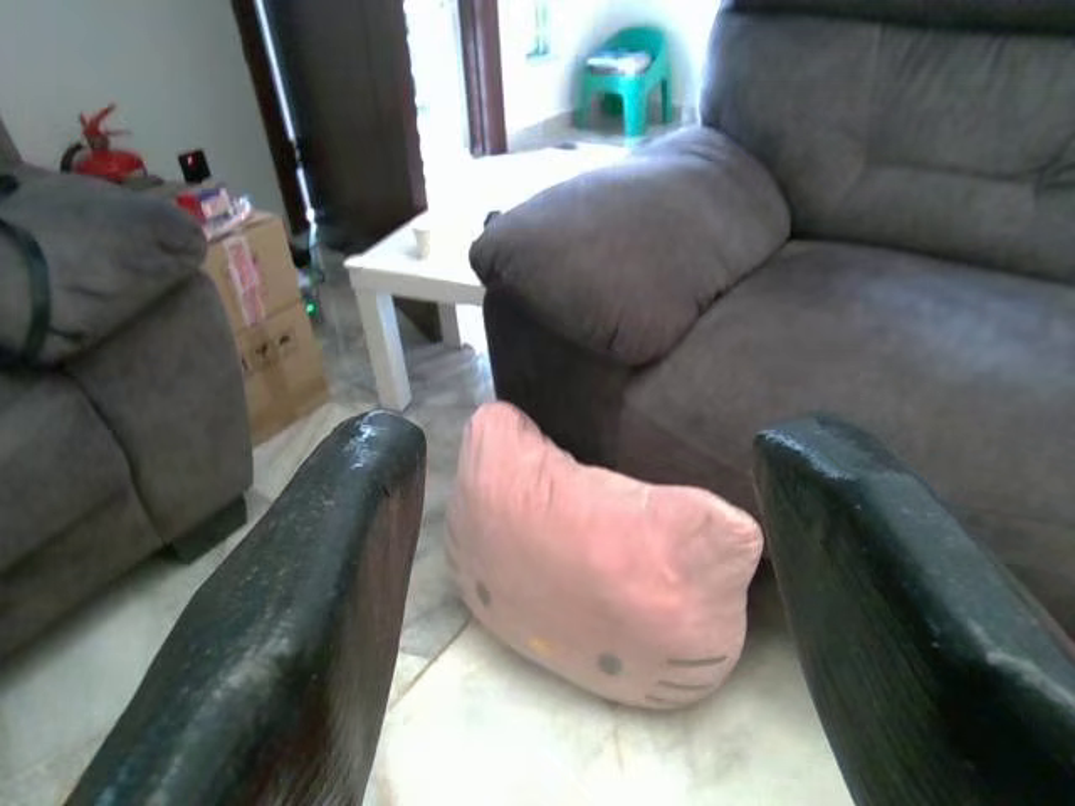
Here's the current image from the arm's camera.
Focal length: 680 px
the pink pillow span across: 40 cm
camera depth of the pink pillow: 76 cm
